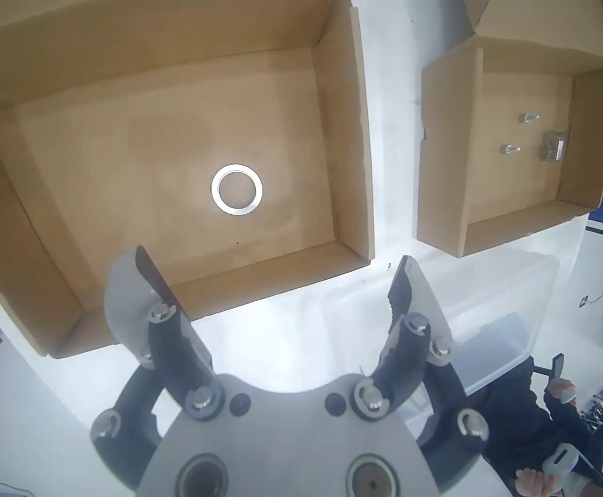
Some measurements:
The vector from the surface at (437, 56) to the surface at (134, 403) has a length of 15.2 in.
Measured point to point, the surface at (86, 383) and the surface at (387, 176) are 18.4 in apart.
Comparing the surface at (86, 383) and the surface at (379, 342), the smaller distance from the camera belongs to the surface at (86, 383).
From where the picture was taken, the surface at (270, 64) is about 8.1 in away.
